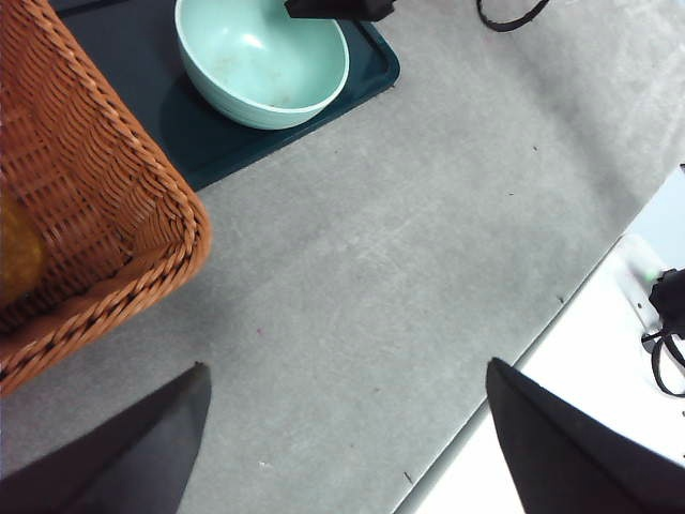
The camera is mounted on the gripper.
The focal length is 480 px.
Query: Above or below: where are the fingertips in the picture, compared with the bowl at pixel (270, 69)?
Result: below
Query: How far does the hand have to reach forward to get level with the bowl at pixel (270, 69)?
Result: 0.308 m
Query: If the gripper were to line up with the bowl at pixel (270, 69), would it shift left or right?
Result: left
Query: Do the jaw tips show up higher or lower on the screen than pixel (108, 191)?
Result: lower
